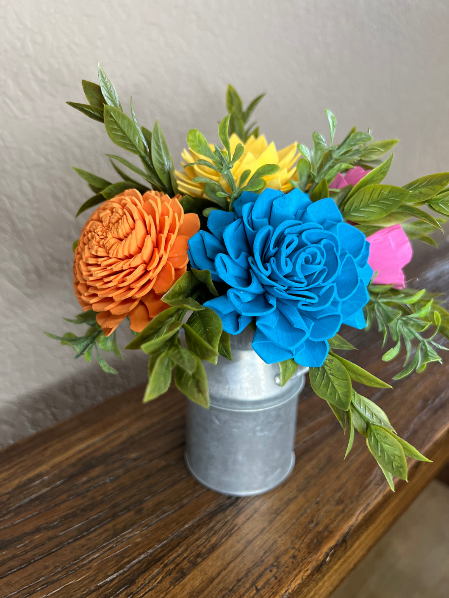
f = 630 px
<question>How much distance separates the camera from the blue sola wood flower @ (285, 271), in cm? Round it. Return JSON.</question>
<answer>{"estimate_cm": 31}</answer>
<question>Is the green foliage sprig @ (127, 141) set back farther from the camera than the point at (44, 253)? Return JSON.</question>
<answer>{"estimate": false}</answer>
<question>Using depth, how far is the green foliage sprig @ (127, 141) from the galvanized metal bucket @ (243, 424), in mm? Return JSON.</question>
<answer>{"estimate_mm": 184}</answer>
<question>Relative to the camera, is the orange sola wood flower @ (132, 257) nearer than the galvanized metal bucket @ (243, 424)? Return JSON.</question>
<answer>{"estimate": true}</answer>
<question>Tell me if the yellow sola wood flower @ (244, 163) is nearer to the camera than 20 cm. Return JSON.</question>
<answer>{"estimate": false}</answer>
